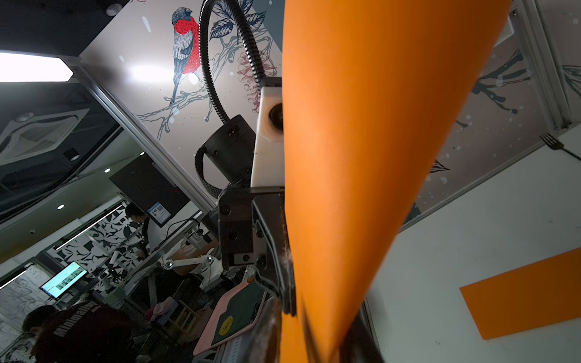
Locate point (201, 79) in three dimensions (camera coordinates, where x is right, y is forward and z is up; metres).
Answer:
(-0.252, 0.691, 0.274)

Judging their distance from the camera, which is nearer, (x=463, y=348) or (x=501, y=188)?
(x=463, y=348)

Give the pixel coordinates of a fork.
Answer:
(579, 160)

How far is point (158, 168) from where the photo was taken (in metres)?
0.91

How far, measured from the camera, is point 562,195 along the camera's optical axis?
1.586ft

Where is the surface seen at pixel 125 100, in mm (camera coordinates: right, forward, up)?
(-484, 727, 225)

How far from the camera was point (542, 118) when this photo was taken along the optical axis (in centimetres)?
65.1

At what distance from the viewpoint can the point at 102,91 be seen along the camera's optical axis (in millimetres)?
694

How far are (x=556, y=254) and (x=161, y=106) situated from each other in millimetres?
993

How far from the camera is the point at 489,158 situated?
0.70 metres

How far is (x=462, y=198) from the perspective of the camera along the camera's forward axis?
65.6 cm

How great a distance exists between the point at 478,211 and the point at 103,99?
1.06m

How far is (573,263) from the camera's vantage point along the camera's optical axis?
39.4 centimetres

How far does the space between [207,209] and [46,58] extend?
512 mm

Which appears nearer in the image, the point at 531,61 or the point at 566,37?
the point at 566,37

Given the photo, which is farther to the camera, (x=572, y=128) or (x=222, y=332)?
(x=222, y=332)

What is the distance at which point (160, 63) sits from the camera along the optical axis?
2.244 ft

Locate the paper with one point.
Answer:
(369, 110)

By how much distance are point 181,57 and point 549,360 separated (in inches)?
37.72
